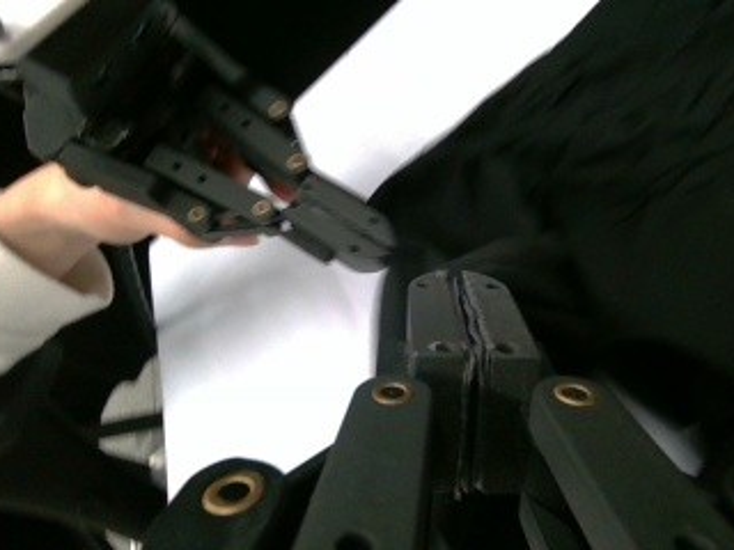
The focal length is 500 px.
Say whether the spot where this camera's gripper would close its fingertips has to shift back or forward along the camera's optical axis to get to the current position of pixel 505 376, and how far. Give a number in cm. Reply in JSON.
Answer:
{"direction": "back", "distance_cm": 3.5}

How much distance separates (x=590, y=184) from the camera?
20.6cm

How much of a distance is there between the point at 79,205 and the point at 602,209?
0.236m

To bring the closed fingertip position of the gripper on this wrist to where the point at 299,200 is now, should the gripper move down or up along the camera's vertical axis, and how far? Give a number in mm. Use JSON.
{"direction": "up", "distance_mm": 34}

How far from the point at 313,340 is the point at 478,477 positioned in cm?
19.7

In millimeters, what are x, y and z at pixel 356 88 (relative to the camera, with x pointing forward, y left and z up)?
(408, 8, 153)

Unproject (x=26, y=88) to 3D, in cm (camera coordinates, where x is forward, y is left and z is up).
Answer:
(17.6, 11.5, 6.3)

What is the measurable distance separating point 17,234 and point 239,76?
0.160 metres

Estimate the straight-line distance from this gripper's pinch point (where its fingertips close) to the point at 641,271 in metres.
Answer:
0.101

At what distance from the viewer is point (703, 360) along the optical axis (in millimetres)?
140

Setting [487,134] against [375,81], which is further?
[375,81]

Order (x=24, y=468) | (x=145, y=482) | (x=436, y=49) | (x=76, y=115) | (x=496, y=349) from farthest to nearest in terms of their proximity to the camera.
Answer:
1. (x=145, y=482)
2. (x=24, y=468)
3. (x=436, y=49)
4. (x=76, y=115)
5. (x=496, y=349)

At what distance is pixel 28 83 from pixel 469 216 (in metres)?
0.176

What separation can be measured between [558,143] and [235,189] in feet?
0.486

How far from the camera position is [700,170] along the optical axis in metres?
0.176

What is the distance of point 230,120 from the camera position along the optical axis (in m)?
0.200

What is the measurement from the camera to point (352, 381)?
237mm

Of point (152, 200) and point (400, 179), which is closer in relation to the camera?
point (152, 200)

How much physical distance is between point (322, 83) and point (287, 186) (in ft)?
0.964

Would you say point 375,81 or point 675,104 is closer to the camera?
point 675,104

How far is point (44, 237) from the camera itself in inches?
10.74

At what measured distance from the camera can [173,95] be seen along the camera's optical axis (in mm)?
201

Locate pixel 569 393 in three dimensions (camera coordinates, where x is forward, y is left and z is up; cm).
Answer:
(7.0, -2.9, -1.7)

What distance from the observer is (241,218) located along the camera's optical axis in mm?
191

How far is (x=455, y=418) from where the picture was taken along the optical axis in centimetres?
8.0

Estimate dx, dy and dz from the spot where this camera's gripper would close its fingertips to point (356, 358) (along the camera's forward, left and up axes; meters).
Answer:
(0.131, 0.022, -0.034)

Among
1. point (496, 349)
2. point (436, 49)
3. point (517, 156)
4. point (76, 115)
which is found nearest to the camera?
point (496, 349)
